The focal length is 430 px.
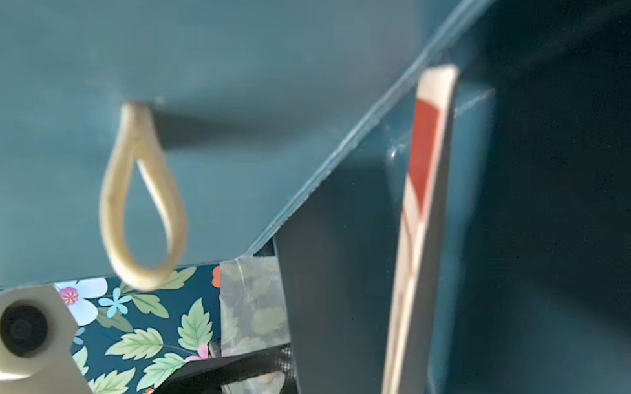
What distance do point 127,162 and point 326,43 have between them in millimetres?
30

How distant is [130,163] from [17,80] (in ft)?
0.047

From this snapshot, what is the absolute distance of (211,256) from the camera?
0.150 metres

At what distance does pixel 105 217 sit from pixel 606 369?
12.5 centimetres

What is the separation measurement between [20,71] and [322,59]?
0.116ft

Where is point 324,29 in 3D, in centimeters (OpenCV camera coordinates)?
(0.1, -1.9, 5.6)

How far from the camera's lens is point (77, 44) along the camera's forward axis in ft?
0.173

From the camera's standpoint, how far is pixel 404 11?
0.056 metres

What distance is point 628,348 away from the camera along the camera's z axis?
0.103m

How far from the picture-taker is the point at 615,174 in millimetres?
100

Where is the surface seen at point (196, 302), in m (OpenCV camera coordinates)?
(-0.186, 0.160, 0.702)

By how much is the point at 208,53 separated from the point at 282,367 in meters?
0.159

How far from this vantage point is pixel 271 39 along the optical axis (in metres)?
0.056

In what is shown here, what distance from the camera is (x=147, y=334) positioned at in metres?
0.682

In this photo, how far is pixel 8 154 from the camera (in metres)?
0.068

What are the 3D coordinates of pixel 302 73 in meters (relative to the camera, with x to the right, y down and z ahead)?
(-0.001, -0.016, 0.063)

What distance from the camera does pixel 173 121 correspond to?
6.6cm
